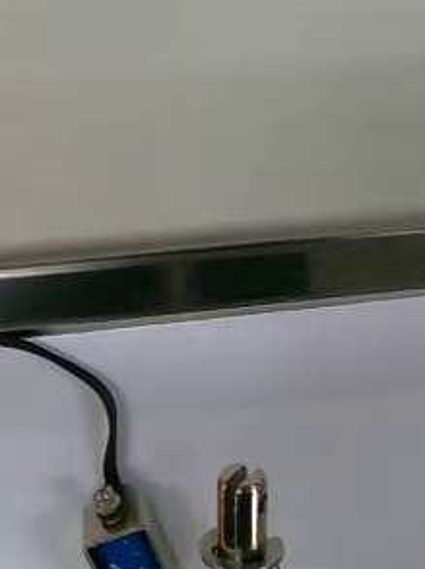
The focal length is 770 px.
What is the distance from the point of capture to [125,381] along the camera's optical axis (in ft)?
0.564

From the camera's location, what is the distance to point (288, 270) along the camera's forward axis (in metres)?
0.139

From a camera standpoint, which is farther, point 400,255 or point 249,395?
point 249,395

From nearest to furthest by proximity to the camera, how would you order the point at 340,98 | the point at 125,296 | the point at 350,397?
the point at 125,296 → the point at 340,98 → the point at 350,397

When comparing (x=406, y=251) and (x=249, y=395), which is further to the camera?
(x=249, y=395)

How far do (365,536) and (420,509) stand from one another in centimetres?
1.6

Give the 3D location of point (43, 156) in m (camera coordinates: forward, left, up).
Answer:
(0.157, 0.034, 0.026)

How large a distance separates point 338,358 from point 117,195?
0.063 meters

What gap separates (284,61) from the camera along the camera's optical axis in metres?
0.157

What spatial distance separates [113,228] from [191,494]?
0.067 meters

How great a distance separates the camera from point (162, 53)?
0.504 ft

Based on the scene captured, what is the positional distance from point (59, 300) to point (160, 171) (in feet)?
0.131

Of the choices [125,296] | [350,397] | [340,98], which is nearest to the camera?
[125,296]

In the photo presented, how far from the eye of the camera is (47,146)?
156 millimetres

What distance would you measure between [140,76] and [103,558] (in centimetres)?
10.3

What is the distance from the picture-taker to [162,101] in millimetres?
156

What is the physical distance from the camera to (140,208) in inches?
6.39

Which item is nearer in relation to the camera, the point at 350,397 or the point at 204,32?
the point at 204,32

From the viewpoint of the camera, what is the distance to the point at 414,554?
196mm

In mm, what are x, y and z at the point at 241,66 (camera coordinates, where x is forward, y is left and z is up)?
(156, -6, 45)

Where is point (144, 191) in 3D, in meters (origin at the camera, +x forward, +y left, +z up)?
(0.161, 0.014, 0.020)

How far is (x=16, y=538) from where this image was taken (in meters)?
0.179

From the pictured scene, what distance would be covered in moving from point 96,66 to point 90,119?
0.010 meters
